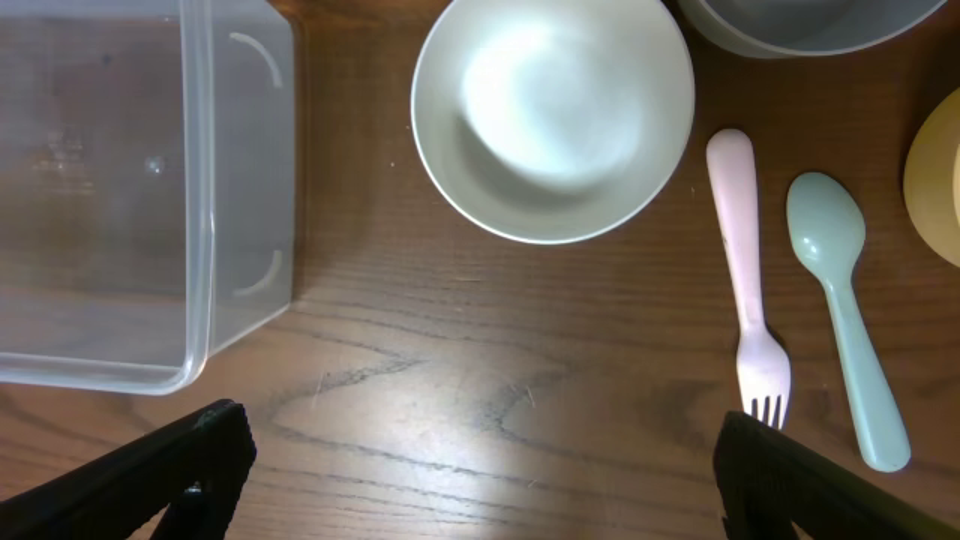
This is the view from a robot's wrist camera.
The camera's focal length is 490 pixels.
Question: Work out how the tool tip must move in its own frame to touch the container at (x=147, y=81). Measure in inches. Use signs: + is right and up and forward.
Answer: -7.3, +2.1, +8.5

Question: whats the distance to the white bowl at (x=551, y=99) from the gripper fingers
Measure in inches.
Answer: 7.8

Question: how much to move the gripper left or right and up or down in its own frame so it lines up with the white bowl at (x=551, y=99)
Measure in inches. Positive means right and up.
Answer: +1.5, +1.8

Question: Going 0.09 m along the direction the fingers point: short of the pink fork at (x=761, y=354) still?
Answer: yes

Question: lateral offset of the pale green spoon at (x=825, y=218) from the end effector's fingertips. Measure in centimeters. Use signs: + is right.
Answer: +16.9

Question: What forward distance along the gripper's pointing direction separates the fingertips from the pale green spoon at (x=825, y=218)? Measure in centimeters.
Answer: 15.2

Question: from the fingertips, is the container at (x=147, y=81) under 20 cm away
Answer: no

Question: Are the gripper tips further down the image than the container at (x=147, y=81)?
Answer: yes

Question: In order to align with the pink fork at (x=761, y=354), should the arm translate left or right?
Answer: right

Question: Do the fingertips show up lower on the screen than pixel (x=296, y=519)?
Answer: no

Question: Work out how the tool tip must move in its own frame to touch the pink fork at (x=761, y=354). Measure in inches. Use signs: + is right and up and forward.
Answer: +5.7, -2.9, +5.4

